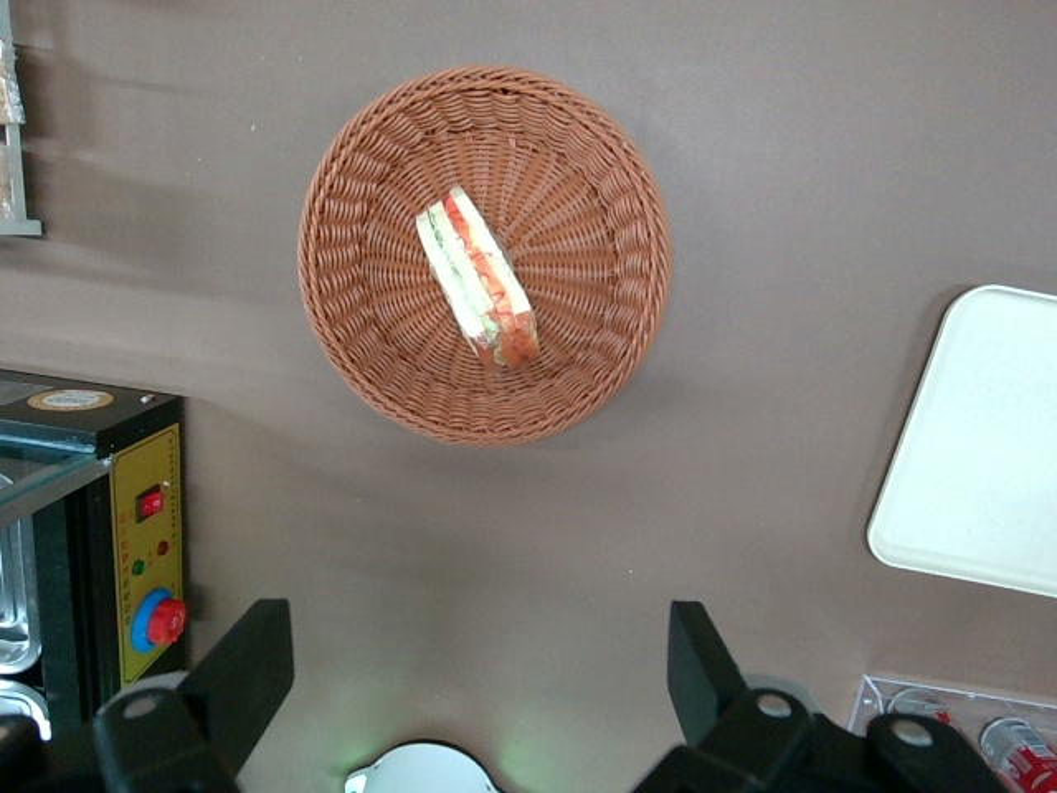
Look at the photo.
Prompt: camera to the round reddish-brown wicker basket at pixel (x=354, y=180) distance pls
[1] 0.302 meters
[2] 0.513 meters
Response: 2

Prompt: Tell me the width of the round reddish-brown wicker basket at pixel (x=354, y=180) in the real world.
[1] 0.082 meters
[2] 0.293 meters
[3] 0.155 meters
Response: 2

